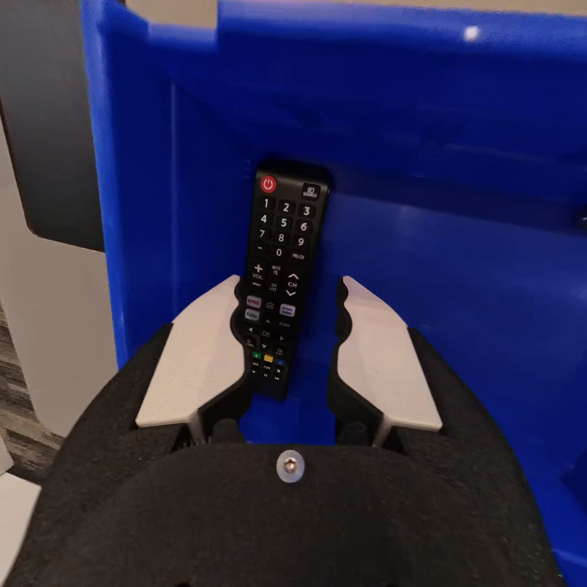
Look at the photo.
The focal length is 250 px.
Tell me the distance from the viewpoint to the spot at pixel (x=274, y=33).
a) 5.4 cm
b) 8.4 cm

a

I want to know how far the spot at pixel (x=331, y=395) is from the camera.
a) 3.2 cm
b) 7.6 cm
c) 11.7 cm
d) 5.0 cm

b

For the spot at pixel (x=532, y=21) and the spot at pixel (x=544, y=447), whose distance to the camera is larger?
a) the spot at pixel (x=544, y=447)
b) the spot at pixel (x=532, y=21)

a

Tell me the distance from the viewpoint to the spot at pixel (x=467, y=427).
a) 12.4 cm
b) 25.4 cm
c) 6.1 cm
d) 3.0 cm

c

Measured from the camera, is the spot at pixel (x=534, y=395) farther than the spot at pixel (x=235, y=141)?
a) No
b) Yes

b

